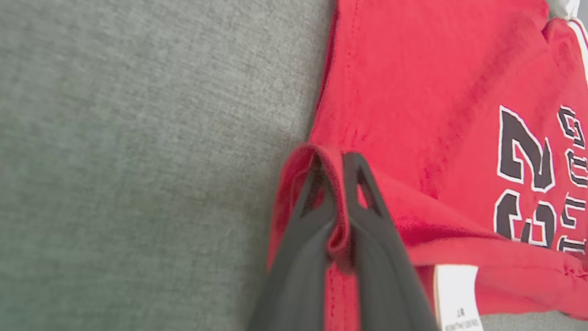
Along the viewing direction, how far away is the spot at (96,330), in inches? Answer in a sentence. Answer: From the lens, the spot at (96,330) is about 3.7 in away.
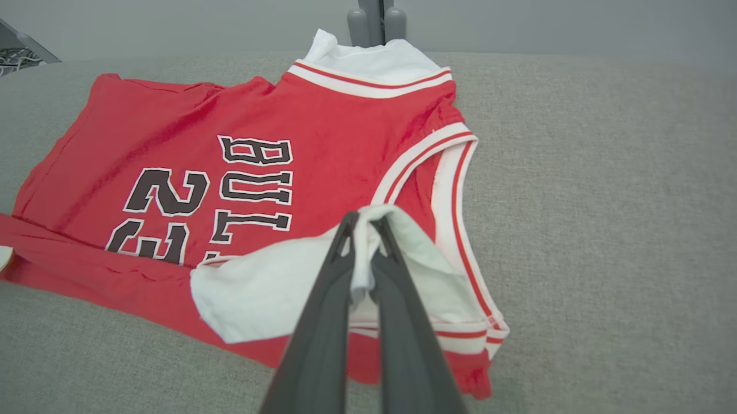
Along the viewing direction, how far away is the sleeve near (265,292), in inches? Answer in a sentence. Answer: From the lens, the sleeve near (265,292) is about 4.7 in away.
